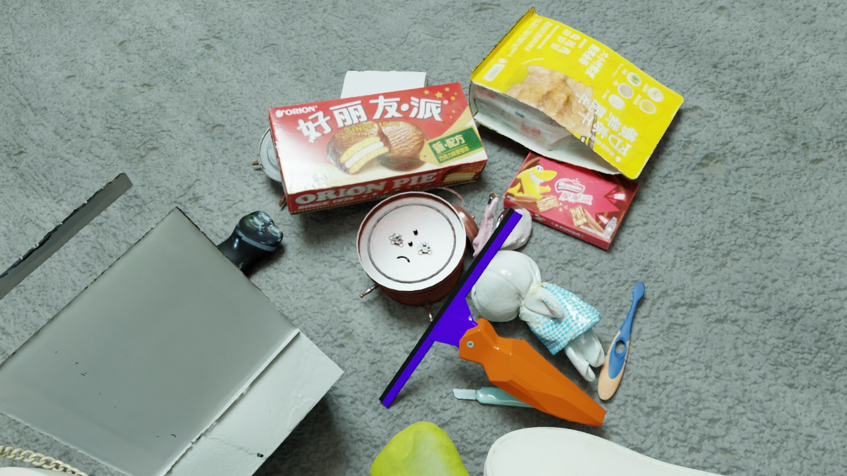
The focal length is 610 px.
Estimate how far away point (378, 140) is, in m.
0.69
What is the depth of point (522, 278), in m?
0.58
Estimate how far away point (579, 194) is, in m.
0.70
